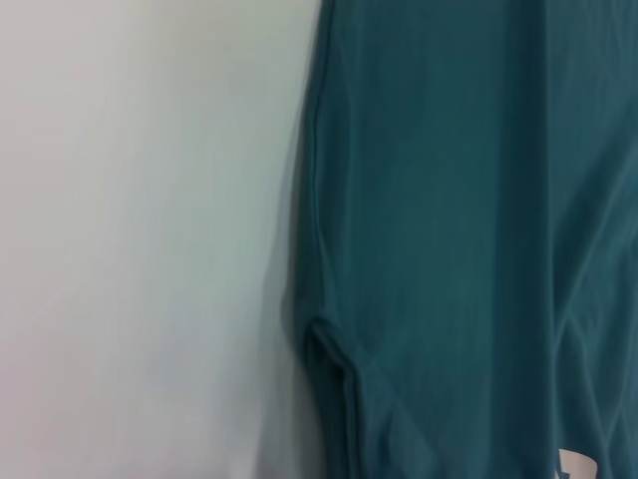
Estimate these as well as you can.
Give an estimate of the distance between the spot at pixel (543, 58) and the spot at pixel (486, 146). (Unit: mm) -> 80 mm.
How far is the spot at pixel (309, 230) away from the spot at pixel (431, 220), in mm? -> 80 mm.
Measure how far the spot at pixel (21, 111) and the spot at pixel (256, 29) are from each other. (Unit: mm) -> 92 mm.
